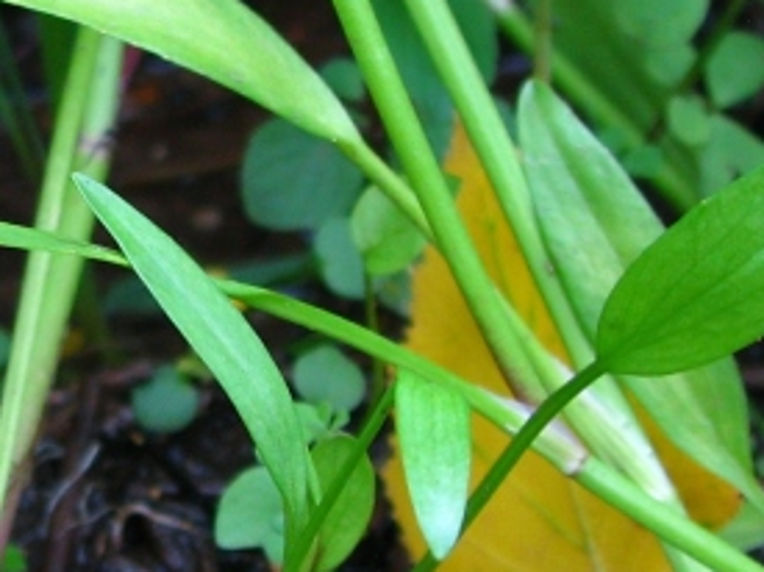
line length the yellow leaf located at (540, 506) to the lance-shaped green leaf located at (215, 342) = 88 mm
less depth (the yellow leaf located at (540, 506) vs the lance-shaped green leaf located at (215, 342)) = the lance-shaped green leaf
